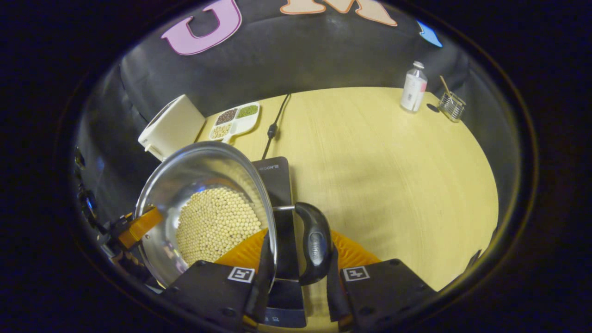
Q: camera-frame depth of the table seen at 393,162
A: It's roughly 252 millimetres from the lens.
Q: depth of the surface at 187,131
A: It's roughly 363 millimetres from the lens.
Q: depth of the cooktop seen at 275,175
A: It's roughly 223 millimetres from the lens.
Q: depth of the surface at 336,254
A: It's roughly 91 millimetres from the lens.
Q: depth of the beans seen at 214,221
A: It's roughly 196 millimetres from the lens.
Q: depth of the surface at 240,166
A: It's roughly 159 millimetres from the lens.
